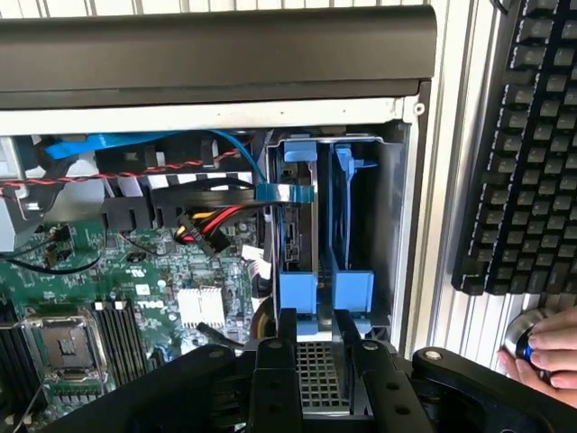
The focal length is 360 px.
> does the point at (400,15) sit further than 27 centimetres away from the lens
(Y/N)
N
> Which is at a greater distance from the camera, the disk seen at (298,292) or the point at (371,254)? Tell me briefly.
Probably the point at (371,254).
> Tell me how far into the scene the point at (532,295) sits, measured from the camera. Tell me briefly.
Depth: 39.5 centimetres.
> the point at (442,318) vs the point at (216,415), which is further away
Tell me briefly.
the point at (442,318)
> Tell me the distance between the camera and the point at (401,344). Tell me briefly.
Maybe 20.6 centimetres.
